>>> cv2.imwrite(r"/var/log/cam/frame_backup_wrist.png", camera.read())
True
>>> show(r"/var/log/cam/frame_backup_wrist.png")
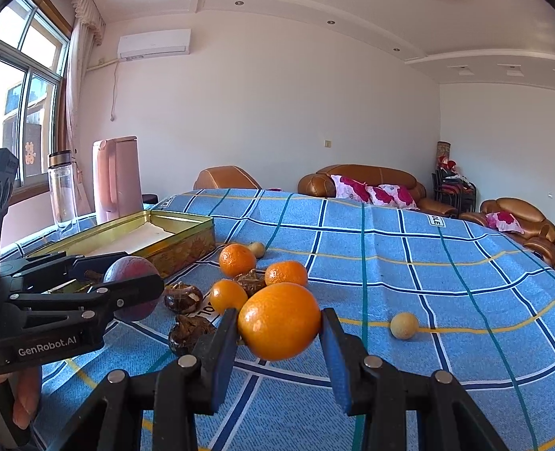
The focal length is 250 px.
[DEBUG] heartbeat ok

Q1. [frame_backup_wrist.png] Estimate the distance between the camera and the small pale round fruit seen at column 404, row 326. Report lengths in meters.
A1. about 0.2 metres

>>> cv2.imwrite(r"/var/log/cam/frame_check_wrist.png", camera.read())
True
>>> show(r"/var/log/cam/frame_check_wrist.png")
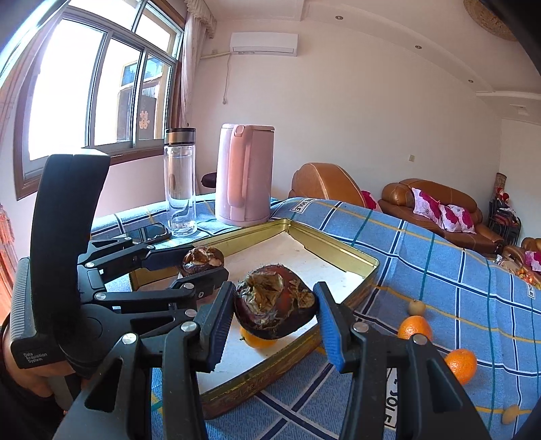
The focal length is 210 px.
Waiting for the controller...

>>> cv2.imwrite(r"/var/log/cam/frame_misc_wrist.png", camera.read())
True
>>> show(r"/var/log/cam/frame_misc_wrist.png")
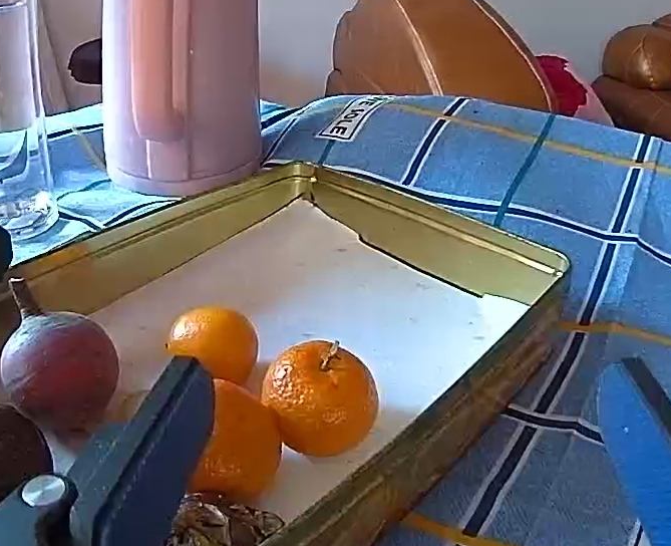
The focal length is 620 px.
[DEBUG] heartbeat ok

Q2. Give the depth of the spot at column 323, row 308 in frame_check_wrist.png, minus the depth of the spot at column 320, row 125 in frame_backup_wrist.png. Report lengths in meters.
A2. -2.8 metres

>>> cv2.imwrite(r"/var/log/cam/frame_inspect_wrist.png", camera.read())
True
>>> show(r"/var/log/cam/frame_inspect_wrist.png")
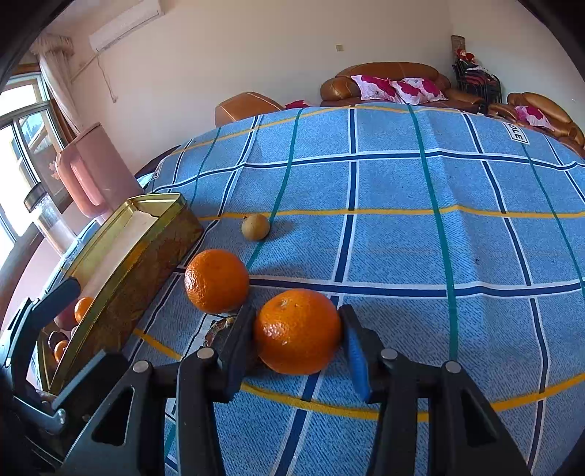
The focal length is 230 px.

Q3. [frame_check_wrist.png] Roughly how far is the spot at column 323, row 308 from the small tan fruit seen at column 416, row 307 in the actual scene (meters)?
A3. about 0.2 metres

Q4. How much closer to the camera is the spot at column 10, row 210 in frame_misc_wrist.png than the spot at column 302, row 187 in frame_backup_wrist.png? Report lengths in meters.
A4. 2.5 metres

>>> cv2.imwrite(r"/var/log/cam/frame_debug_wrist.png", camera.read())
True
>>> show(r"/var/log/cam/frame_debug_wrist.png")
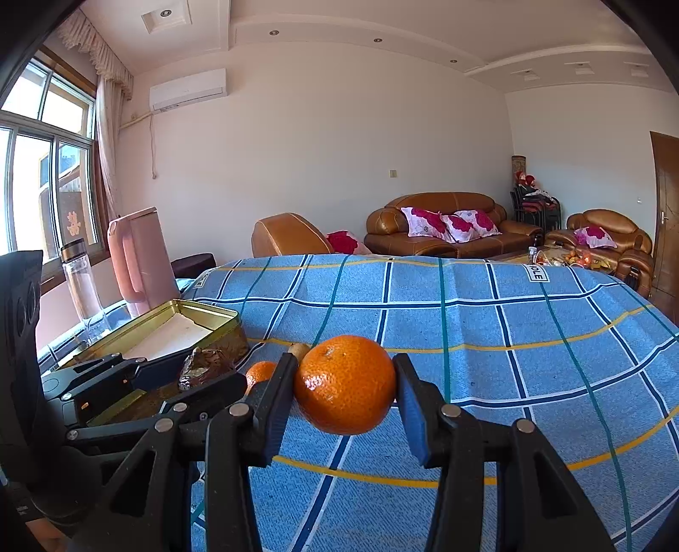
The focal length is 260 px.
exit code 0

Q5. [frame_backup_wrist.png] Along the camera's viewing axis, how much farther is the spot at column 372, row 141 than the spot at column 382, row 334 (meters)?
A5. about 3.0 metres

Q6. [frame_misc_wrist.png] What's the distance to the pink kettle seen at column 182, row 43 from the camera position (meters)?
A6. about 0.4 metres

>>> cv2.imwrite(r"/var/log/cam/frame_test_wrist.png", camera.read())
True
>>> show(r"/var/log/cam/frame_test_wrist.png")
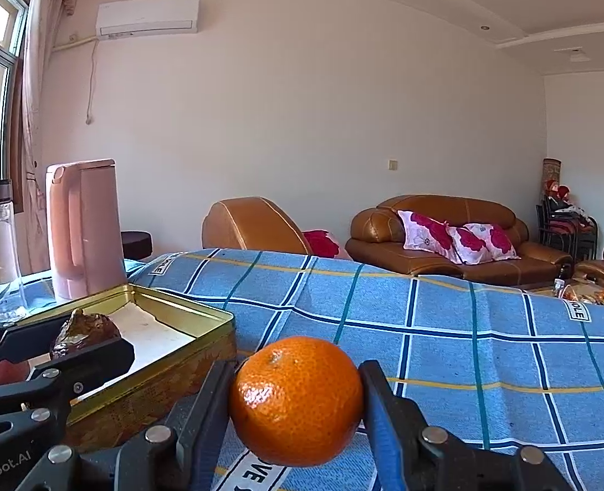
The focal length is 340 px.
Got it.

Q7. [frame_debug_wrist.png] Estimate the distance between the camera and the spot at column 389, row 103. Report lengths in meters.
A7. about 2.4 metres

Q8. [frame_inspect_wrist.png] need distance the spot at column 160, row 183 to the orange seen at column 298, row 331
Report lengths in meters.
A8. about 0.4 metres

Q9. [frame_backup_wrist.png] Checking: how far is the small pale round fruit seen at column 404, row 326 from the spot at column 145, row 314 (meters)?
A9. about 0.2 metres

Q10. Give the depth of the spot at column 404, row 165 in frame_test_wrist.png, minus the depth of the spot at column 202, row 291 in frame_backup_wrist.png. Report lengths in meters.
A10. 2.7 metres

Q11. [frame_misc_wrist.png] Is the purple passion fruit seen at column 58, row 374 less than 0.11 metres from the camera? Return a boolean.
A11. false

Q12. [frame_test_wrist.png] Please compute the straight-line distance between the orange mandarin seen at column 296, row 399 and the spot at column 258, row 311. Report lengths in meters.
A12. about 0.3 metres

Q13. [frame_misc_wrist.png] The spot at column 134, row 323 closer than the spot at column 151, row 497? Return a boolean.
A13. false

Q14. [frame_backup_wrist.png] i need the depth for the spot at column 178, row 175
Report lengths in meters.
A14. about 2.5 metres

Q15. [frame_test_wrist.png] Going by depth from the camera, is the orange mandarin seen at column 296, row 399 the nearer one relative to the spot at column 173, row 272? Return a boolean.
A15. true

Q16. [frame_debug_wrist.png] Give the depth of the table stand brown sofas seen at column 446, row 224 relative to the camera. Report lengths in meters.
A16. about 2.3 metres

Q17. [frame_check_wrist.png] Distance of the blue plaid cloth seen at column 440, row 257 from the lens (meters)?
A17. about 0.3 metres

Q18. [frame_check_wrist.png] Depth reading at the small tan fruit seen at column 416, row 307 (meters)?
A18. about 0.2 metres

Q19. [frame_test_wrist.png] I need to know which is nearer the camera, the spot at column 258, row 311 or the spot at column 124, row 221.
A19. the spot at column 258, row 311

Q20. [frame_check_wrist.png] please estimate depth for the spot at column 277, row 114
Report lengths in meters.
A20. about 2.2 metres

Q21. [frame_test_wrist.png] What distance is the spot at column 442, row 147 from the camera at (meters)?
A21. about 3.0 metres

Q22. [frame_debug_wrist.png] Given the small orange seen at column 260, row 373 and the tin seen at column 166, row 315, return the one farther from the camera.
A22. the tin

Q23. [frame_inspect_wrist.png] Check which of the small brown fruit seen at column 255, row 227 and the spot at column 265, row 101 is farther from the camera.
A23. the spot at column 265, row 101

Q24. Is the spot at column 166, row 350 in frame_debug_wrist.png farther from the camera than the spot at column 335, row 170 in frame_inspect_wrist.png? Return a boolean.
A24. true

